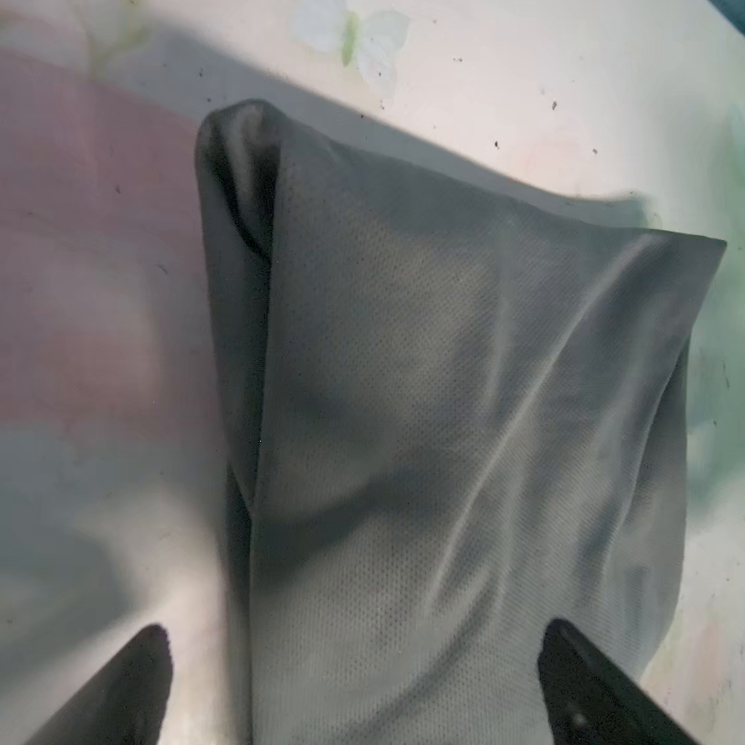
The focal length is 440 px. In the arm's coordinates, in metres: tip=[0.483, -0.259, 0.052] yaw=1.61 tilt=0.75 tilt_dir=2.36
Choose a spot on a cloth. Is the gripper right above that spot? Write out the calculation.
Cloth: at (450, 336)
Going straight down, the gripper lands at: (271, 575)
Gap right in the picture: about 0.041 m
Gap up in the picture: about 0.063 m
Picture right, in the arm's axes = (cos(yaw), sin(yaw)) = (cos(1.61), sin(1.61)) = (-0.039, 0.999)
Picture up, in the arm's axes = (-sin(yaw), cos(yaw)) = (-0.999, -0.039)
Move = gap right * picture right + gap up * picture up = 0.041 * (-0.039, 0.999) + 0.063 * (-0.999, -0.039) = (-0.065, 0.039) m
Goal = tip + move = (0.483, -0.259) + (-0.065, 0.039) = (0.418, -0.220) m
Length of the move = sqrt((-0.065)^2 + 0.039^2) = 0.076 m
Lined up (within 0.02 m)? 0.076 >= 0.02, so no
